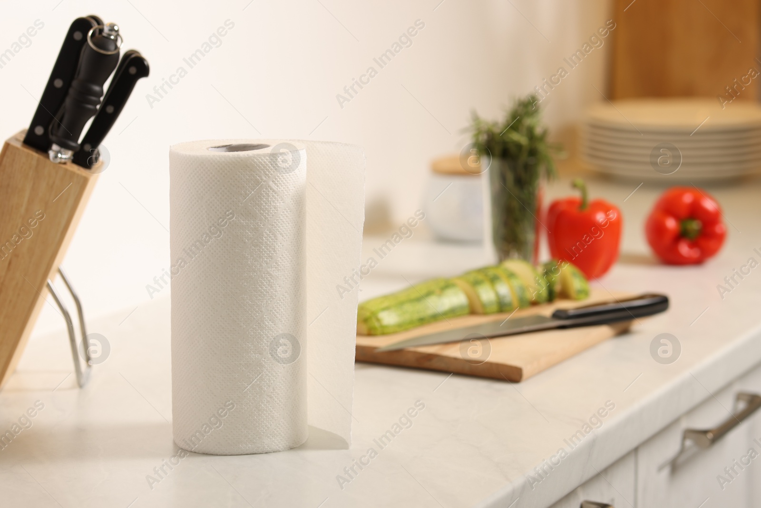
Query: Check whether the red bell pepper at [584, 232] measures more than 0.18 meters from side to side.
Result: nope
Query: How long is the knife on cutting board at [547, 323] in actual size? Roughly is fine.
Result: 0.3 meters
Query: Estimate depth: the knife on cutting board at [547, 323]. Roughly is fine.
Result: 1.2 meters
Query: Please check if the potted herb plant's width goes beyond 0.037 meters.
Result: yep
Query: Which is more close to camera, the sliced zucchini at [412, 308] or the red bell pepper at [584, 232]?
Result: the sliced zucchini
